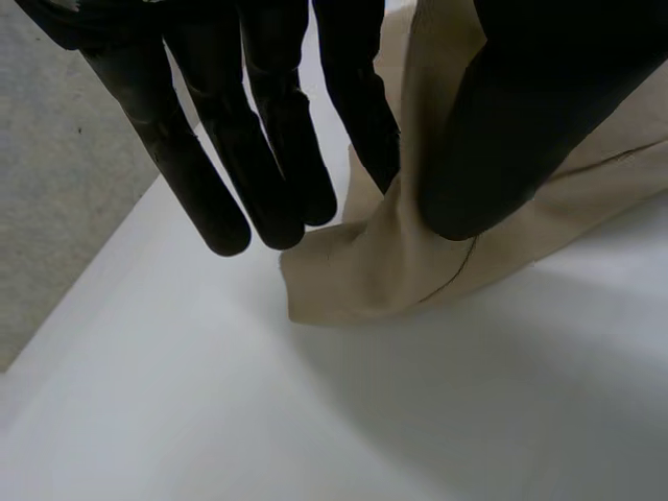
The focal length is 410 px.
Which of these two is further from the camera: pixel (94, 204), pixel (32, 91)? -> pixel (94, 204)
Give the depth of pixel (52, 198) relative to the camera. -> 46.3 cm
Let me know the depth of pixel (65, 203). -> 47.3 cm
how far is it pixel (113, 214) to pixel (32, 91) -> 15.4 cm
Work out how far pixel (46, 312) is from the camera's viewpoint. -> 48.2 cm
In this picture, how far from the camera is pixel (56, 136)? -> 45.4 cm
